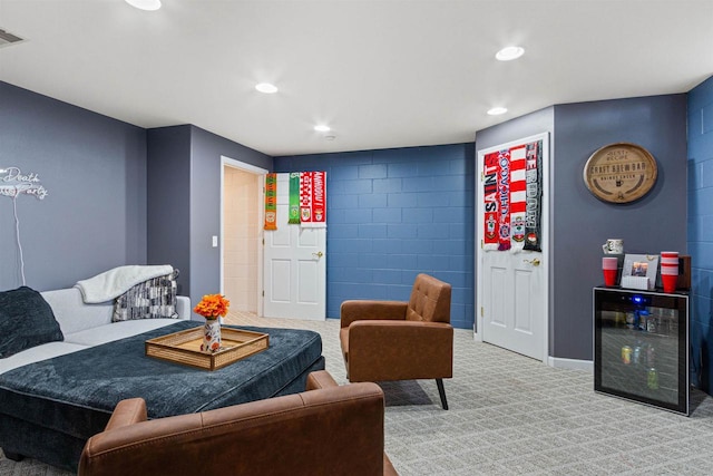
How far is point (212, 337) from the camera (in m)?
2.113
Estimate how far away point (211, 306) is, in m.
2.123
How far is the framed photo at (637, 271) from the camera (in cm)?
286.6
